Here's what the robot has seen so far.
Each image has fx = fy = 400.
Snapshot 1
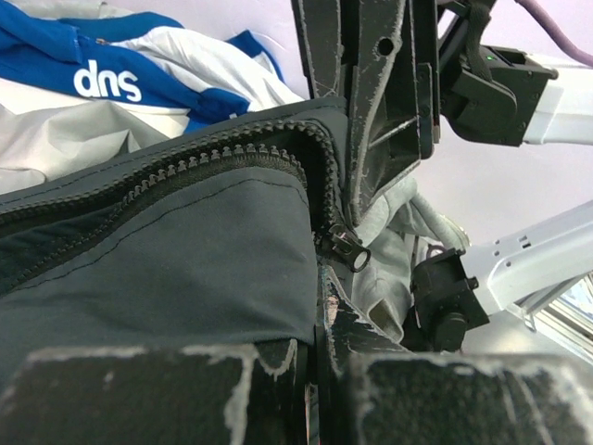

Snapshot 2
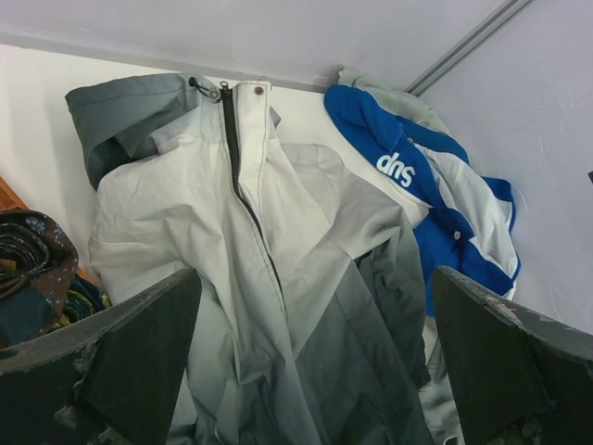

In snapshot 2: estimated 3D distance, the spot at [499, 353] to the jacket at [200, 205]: 40.2 cm
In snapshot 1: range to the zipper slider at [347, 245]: 15.6 cm
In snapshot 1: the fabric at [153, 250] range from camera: 10.3 cm
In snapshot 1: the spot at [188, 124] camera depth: 65.9 cm
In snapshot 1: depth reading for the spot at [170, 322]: 9.3 cm
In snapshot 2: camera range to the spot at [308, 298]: 57.1 cm
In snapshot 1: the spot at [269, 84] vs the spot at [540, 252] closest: the spot at [540, 252]
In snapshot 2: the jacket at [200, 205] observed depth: 45.8 cm
